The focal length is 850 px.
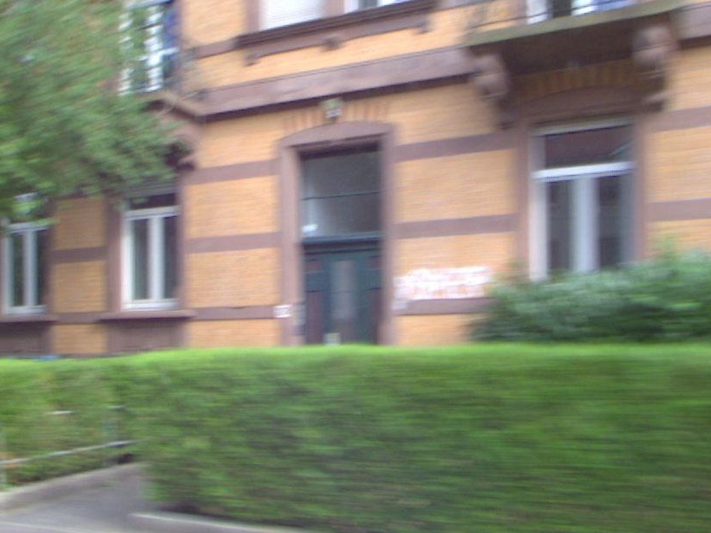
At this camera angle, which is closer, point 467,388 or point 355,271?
point 467,388

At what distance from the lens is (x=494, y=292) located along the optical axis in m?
9.78

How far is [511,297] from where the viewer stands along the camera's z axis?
9583mm

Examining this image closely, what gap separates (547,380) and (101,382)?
484 cm

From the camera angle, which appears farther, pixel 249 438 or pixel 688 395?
pixel 249 438

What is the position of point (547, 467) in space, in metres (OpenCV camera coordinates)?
(1.03, 1.05, 4.65)

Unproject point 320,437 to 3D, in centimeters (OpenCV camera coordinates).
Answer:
(-22, 102, 526)

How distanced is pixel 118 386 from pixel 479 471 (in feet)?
15.2

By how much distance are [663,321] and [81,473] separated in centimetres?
580

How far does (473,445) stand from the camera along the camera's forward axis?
15.8ft

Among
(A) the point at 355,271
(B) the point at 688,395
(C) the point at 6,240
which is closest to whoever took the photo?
(B) the point at 688,395

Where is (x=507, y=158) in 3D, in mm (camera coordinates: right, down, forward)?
(1801, -1238, 10609)

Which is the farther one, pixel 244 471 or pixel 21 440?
pixel 21 440

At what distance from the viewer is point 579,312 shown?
29.1 feet

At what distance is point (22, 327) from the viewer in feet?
44.1

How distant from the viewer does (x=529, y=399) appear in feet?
15.4

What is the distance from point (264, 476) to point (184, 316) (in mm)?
6951

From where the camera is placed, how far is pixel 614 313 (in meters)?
8.36

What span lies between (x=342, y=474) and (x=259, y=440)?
64 centimetres

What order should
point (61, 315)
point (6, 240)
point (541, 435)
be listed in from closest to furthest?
point (541, 435), point (61, 315), point (6, 240)

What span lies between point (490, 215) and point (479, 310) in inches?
44.3

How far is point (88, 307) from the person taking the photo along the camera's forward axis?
42.3ft

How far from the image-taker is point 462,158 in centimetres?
1081
